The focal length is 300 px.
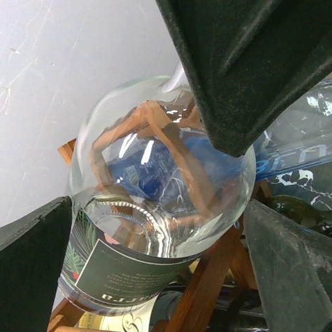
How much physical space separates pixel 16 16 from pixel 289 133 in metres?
0.29

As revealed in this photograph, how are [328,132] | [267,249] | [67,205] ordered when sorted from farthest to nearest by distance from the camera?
[328,132] > [67,205] > [267,249]

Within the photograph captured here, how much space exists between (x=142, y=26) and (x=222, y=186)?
337mm

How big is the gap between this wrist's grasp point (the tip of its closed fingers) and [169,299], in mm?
114

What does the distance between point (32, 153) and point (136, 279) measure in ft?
0.80

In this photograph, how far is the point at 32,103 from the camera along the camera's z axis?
32.8 cm

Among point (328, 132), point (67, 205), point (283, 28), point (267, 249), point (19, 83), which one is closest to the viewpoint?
point (283, 28)

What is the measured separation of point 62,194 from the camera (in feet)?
1.22

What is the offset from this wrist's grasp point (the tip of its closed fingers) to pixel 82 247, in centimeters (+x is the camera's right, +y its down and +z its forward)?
(-3.8, 2.1, -0.2)

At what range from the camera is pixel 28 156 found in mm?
335

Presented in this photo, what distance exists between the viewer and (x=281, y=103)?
9.3 centimetres

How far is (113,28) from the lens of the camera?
1.240ft

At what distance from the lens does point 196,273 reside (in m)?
0.18

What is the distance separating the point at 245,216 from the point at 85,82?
288 mm

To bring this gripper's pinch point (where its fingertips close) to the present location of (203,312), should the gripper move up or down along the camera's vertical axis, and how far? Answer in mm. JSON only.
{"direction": "down", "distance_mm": 63}

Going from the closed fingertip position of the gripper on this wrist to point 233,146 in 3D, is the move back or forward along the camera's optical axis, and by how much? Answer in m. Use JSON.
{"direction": "back", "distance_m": 0.040}

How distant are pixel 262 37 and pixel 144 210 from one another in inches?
3.59

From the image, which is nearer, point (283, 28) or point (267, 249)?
point (283, 28)

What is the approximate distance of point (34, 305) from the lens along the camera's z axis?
0.332 feet

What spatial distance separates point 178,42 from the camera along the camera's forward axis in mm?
84

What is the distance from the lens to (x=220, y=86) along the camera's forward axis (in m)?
0.09

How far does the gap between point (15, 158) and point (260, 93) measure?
0.30m

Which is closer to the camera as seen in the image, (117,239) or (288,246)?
(288,246)

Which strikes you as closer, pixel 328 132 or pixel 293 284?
pixel 293 284

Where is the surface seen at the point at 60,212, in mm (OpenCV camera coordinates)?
(-46, 20, 128)

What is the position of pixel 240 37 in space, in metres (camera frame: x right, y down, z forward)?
(0.020, -0.035, 0.082)

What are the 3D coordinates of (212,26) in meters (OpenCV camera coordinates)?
(0.013, -0.038, 0.082)
